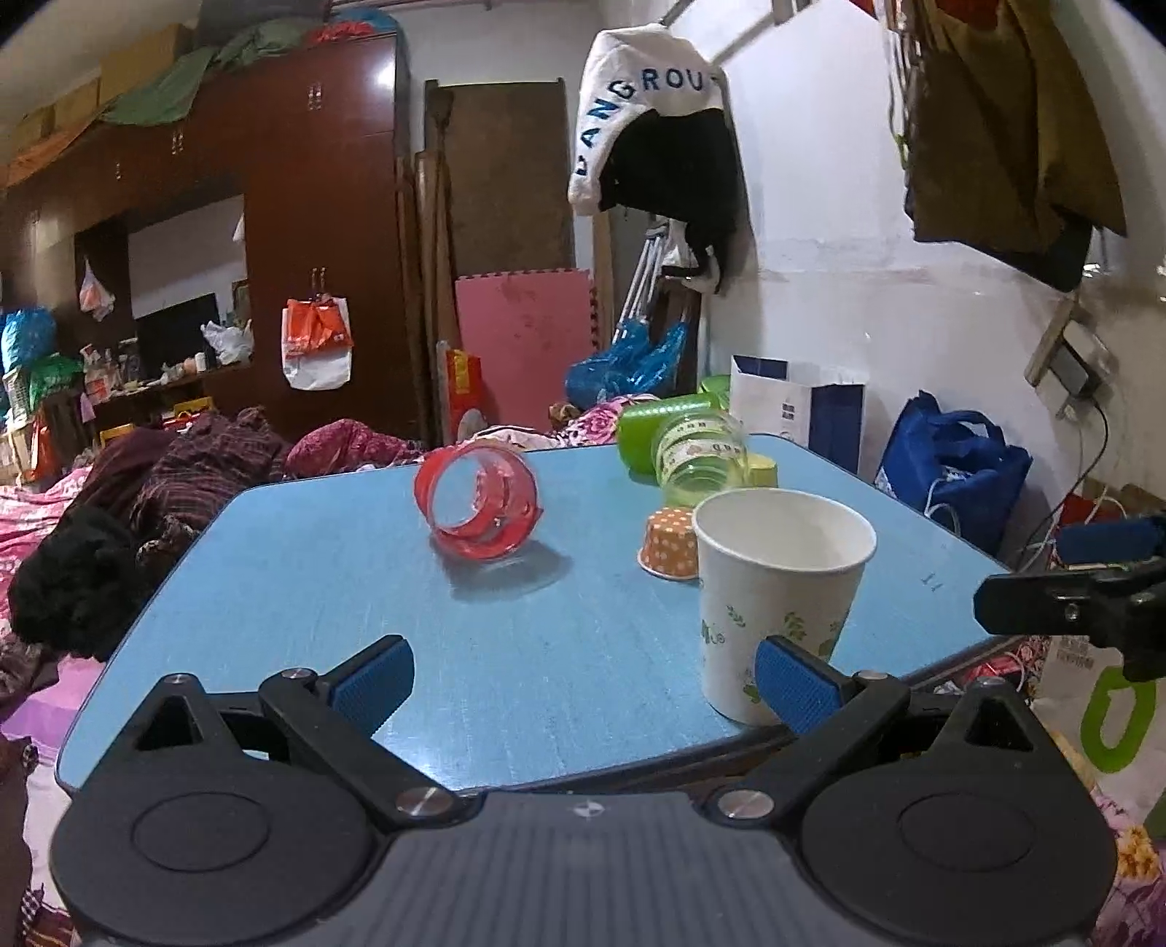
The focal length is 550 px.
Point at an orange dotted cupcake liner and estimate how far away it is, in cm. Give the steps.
Position in the image: (667, 547)
Endpoints: (668, 507), (668, 579)
Size in the image = 579 - 507 = 72 px
Real size ≈ 4.4 cm
Depth = focal length * real size / size in the image = 550 * 4.4 / 72 = 33.6 cm
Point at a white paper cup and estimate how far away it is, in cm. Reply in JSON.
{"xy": [780, 583], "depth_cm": 16.9}
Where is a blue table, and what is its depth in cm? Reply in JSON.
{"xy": [350, 583], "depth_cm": 31.1}
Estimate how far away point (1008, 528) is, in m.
0.61
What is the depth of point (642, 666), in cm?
24.4
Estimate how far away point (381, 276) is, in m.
2.12
